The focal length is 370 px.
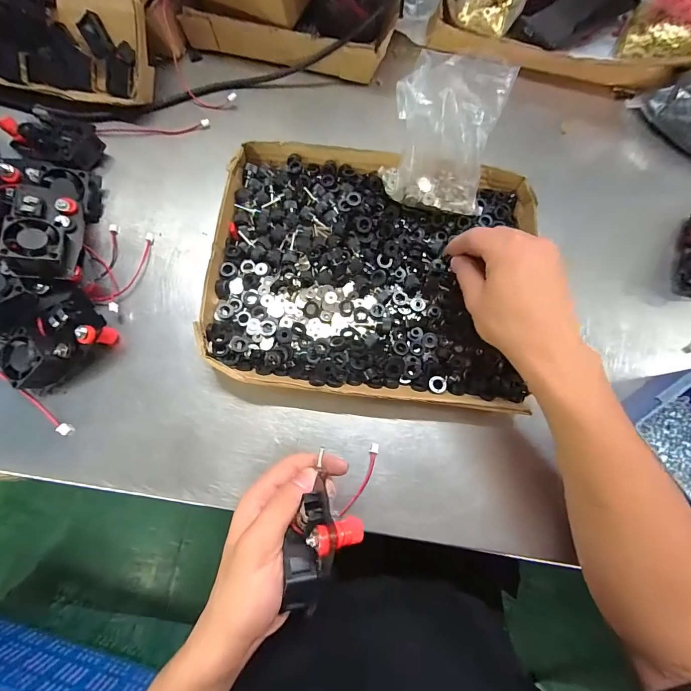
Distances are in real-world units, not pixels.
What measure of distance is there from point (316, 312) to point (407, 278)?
0.321 feet

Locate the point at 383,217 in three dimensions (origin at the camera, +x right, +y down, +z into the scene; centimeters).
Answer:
(4.0, -13.3, 38.4)

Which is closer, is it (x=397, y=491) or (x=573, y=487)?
(x=573, y=487)

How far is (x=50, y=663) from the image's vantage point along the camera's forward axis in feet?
2.70

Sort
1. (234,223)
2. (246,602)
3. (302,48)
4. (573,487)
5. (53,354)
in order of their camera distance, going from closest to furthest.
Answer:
(246,602), (573,487), (53,354), (234,223), (302,48)

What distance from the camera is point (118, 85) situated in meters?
0.40

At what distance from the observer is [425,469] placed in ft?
1.13

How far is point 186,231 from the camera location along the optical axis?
1.279ft

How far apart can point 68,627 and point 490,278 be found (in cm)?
127.5

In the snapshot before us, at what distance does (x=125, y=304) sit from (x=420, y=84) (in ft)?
1.10

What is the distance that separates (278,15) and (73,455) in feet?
1.62

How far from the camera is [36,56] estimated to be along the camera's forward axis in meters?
0.38

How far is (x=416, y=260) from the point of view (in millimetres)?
374

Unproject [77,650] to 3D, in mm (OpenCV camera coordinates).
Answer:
(-637, 724, 874)

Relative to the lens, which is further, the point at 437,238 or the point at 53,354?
the point at 437,238

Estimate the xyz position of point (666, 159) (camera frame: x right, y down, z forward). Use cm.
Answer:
(41.5, -24.0, 47.7)

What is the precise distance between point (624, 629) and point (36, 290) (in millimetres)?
528

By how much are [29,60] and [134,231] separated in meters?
0.21

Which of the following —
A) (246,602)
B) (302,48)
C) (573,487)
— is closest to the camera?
(246,602)

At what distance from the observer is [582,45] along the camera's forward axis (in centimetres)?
46.2

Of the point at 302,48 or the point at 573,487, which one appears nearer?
the point at 573,487

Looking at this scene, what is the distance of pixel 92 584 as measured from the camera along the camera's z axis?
976 millimetres

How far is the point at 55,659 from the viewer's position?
0.84 meters
